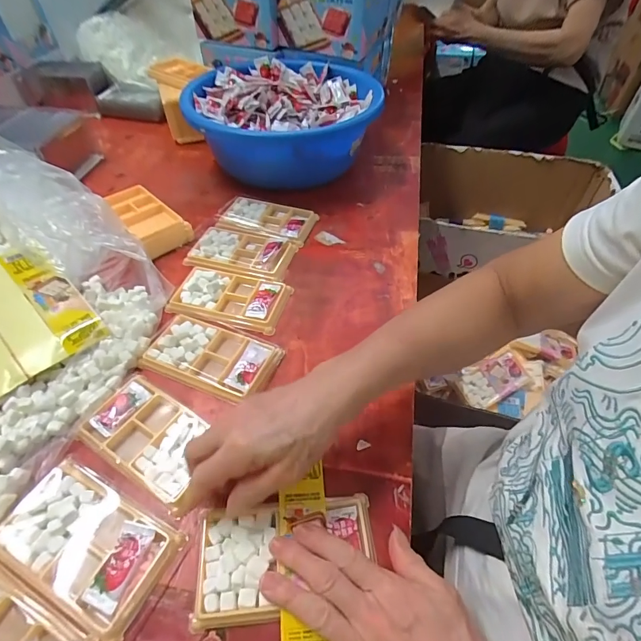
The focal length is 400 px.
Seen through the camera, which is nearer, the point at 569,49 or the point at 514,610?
the point at 514,610

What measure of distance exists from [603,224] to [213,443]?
12.43 inches

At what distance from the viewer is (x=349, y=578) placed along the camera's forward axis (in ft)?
0.920

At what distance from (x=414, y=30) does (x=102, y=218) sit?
1209 millimetres

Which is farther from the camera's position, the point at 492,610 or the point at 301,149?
the point at 301,149

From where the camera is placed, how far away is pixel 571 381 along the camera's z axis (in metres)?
0.254

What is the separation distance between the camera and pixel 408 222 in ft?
1.988

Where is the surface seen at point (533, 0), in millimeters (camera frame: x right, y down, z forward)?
(612, -922, 1142)

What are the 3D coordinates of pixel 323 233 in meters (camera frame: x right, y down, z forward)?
(0.004, -0.128, 0.587)

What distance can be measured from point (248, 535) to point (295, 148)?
1.598 ft

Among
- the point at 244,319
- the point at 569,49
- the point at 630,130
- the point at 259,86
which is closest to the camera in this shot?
the point at 244,319

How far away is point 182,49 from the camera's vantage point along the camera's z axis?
1.016 metres

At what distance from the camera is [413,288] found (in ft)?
1.689

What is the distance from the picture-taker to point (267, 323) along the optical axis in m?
0.460

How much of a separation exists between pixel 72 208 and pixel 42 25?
27.37 inches

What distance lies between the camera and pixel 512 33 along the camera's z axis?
37.70 inches

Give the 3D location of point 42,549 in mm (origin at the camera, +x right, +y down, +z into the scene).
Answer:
(-215, 178, 307)

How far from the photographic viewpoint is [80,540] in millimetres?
312

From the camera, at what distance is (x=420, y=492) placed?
1.511 ft

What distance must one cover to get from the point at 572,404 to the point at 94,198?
580mm

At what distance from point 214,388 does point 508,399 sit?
56.0cm

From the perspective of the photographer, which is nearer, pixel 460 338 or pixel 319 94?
pixel 460 338

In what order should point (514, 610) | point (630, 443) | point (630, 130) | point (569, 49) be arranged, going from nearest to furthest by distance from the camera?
point (630, 443), point (514, 610), point (569, 49), point (630, 130)
